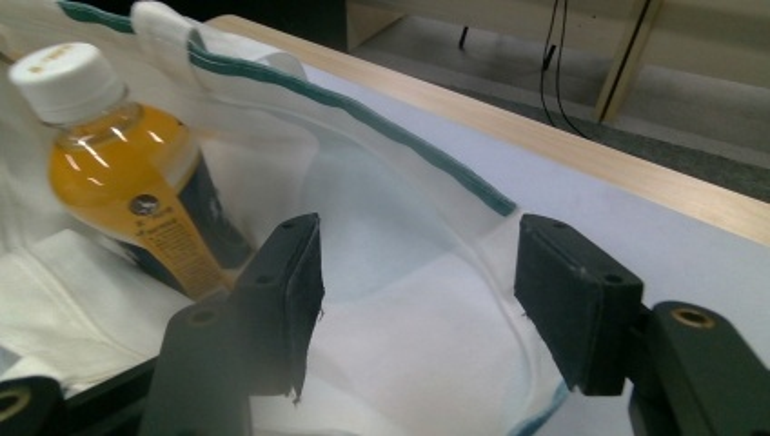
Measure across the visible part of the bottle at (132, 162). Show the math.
Real size ~ 5.7 cm
Edges: (82, 220), (173, 116)
Size in the image = sqrt((173 - 82)**2 + (220 - 116)**2) = 138 px
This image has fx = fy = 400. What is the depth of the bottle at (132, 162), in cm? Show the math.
Distance = focal length * real size / size in the image = 400 * 5.7 / 138 = 16.5 cm
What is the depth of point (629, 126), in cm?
139.1
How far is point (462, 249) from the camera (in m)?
0.199
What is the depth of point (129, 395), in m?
0.063
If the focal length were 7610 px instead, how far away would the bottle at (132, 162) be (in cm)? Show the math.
Distance = focal length * real size / size in the image = 7610 * 5.7 / 138 = 314.3 cm
